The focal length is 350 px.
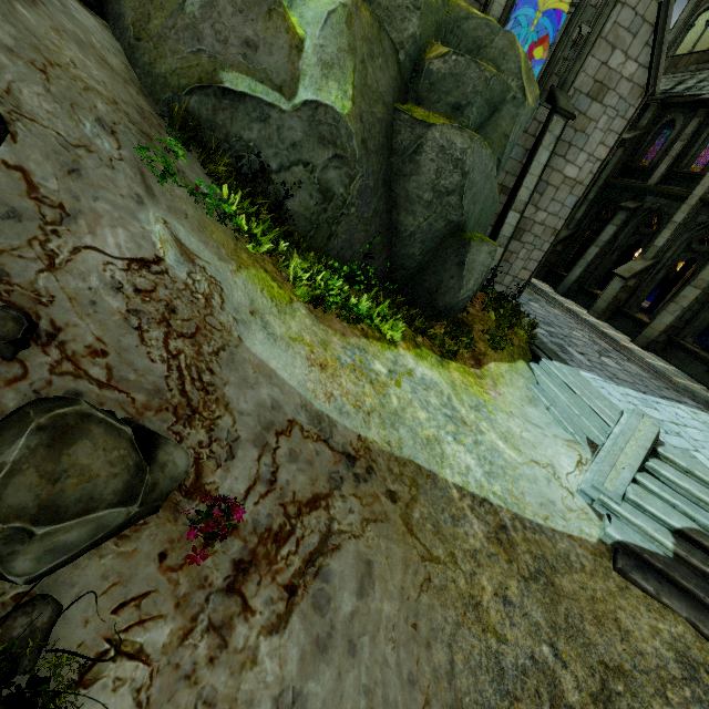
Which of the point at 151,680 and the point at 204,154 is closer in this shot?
the point at 151,680

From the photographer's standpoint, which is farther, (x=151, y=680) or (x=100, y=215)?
(x=100, y=215)

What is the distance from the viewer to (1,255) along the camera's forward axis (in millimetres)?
2889

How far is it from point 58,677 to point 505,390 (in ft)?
27.2

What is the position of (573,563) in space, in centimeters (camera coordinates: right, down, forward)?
(321, 307, 521)

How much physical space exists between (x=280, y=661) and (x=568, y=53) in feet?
51.5

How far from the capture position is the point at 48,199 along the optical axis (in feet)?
10.8

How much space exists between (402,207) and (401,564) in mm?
7154

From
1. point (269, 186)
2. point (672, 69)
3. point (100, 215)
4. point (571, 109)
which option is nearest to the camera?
point (100, 215)

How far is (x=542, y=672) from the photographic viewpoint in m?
4.00

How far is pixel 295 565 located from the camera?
10.9 feet

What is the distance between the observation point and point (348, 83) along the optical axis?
20.9ft

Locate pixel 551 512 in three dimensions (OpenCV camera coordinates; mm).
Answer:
(3228, 2592, 5820)

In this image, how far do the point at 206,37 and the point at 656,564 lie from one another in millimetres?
10769

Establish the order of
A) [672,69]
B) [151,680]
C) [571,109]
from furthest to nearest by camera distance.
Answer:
[672,69] → [571,109] → [151,680]

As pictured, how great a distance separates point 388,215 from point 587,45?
29.3 ft

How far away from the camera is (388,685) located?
322cm

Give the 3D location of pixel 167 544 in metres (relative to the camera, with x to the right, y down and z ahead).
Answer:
(-1.47, 1.49, 2.79)

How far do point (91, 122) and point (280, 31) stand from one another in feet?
12.7

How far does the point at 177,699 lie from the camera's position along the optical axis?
2381 mm

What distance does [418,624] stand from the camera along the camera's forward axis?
3.74 metres

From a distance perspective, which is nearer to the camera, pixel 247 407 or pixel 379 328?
pixel 247 407

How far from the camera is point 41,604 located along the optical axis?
2.19m
